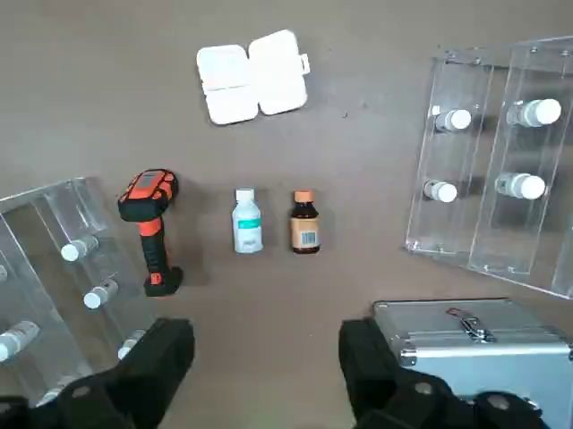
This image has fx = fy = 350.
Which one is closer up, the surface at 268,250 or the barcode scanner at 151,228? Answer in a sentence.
Of the surface at 268,250 and the barcode scanner at 151,228, nearest the camera position is the barcode scanner at 151,228.
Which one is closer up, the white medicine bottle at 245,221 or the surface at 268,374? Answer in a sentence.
Of the white medicine bottle at 245,221 and the surface at 268,374, nearest the camera position is the white medicine bottle at 245,221.
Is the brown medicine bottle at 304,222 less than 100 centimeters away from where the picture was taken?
yes
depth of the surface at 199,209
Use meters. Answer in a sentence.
The z-distance from the camera to the surface at 199,209 is 0.580 meters.
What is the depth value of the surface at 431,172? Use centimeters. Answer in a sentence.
The z-distance from the camera to the surface at 431,172 is 56.5 centimeters.
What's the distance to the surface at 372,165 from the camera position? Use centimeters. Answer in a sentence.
The distance between the lens and the surface at 372,165 is 56.4 centimeters.
